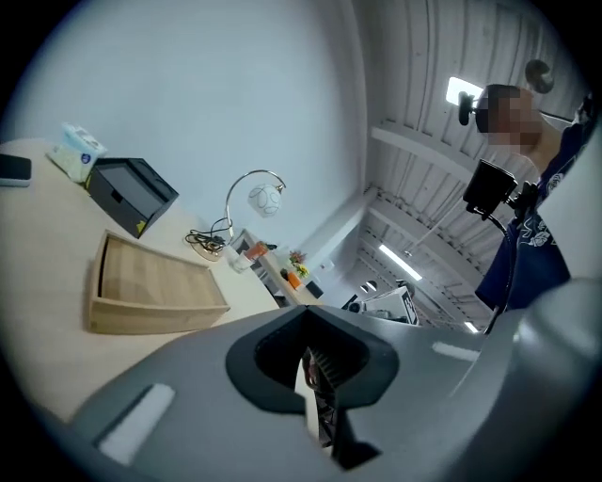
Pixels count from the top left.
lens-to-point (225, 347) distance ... 51 mm.
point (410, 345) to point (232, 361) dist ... 78 mm.
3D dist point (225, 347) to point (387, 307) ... 231 mm.
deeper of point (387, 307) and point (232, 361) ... Point (387, 307).
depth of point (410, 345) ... 47 mm.
